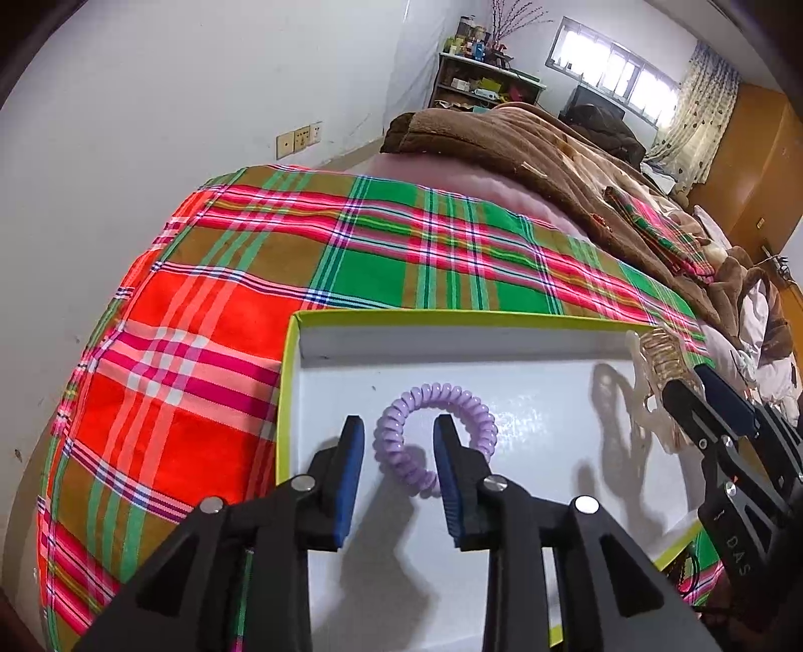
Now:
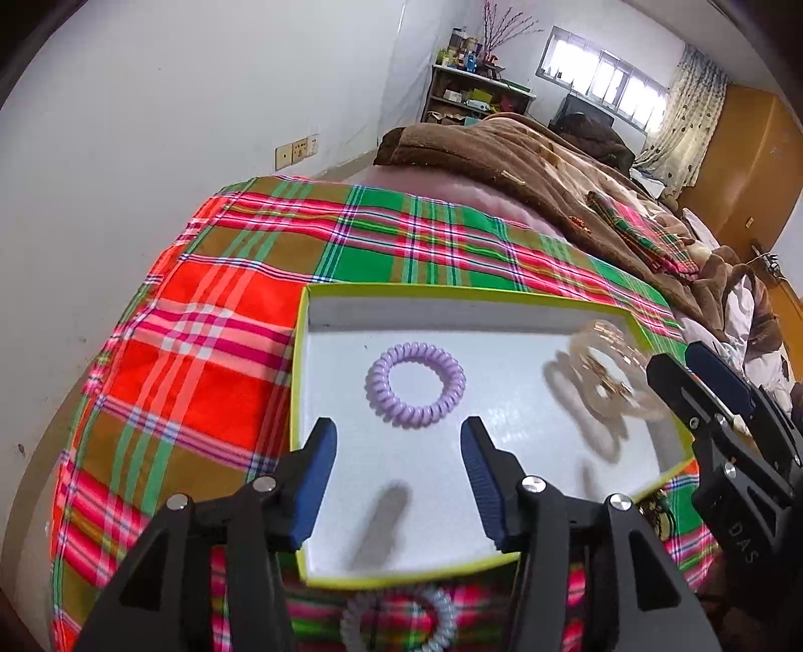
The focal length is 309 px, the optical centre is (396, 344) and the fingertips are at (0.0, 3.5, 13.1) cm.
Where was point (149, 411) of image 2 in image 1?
[117, 468]
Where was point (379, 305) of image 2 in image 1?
[390, 334]
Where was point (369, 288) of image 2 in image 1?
[375, 315]
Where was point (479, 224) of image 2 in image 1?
[502, 223]
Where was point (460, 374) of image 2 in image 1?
[491, 424]
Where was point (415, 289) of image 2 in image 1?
[431, 316]
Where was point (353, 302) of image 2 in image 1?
[355, 331]
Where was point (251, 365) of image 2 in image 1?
[229, 413]
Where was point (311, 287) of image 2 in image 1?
[302, 314]
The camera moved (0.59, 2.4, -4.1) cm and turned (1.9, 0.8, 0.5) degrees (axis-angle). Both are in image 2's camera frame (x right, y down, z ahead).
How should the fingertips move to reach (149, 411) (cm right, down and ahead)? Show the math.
In image 1: (117, 468)
Lens distortion: too large to triangulate
Depth: about 12.7 cm
Right of the camera: about -13.6 cm
Down from the camera: about 3.7 cm
Offset = (right, down, depth) - fingertips = (-13.6, 3.7, 12.7) - (0.0, 3.5, 13.1) = (-13.6, 0.2, -0.4) cm
Between the fingers? no
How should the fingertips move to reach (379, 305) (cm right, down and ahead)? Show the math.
In image 1: (390, 334)
Lens distortion: small
Corrected for the turn = (390, 334) rotated by (-1.9, -0.8, -0.5) degrees = (386, 344)
Disparity in y = 344 - 305 = 39 px
Pixels from centre = 344 - 344 = 0 px
Depth = (focal length * move down - pixels from centre * move ahead) / disparity = (309 * 2.4 - 0 * (-4.1)) / 39 = (741.6 - 0) / 39 = 741.6 / 39 = 19.0 cm
Right of the camera = (x - centre x) * depth / focal length = (379 - 396) * 19.0 / 309 = -1.0 cm
Down from the camera = (y - centre y) * depth / focal length = (305 - 344) * 19.0 / 309 = -2.4 cm
Offset = (right, down, depth) - fingertips = (-1.0, -2.4, 19.0) - (0.0, 3.5, 13.1) = (-1.0, -5.9, 5.9) cm
Between the fingers? no
